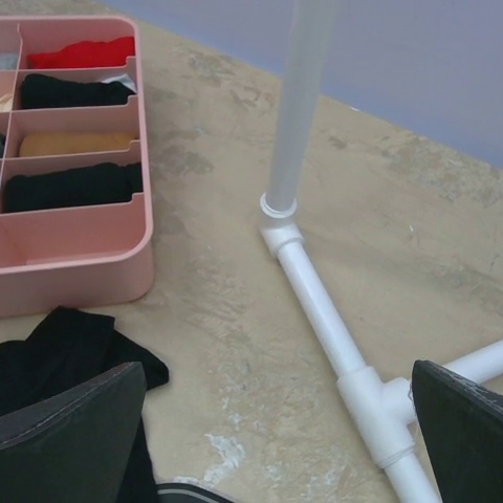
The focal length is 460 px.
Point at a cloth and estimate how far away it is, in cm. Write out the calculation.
Location: (101, 183)
Edges: (3, 193), (142, 180)
Size in pixels = √((142 − 3)² + (193 − 180)²) = 140 px
Actual size ≈ 10.8 cm
Distance from the camera = focal length × actual size / size in pixels = 460 × 10.8 / 140 = 35.5 cm
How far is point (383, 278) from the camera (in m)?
0.437
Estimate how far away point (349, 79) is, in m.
0.557
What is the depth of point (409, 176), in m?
0.514
